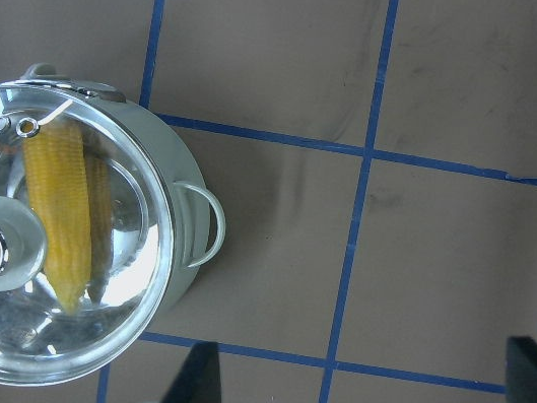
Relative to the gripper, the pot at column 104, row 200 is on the left.
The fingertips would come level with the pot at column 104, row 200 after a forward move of 28.4 cm.
